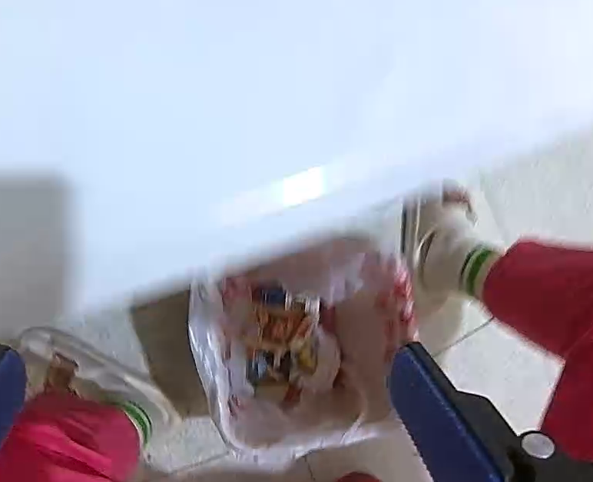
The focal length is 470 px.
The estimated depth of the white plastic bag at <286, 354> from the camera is 63.7 cm.
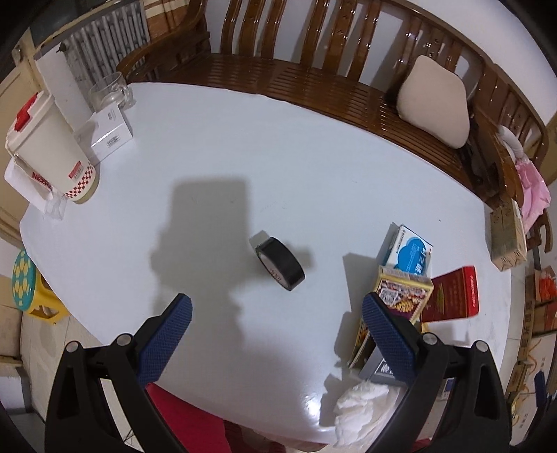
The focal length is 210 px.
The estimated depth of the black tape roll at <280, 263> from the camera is 18.5 cm.
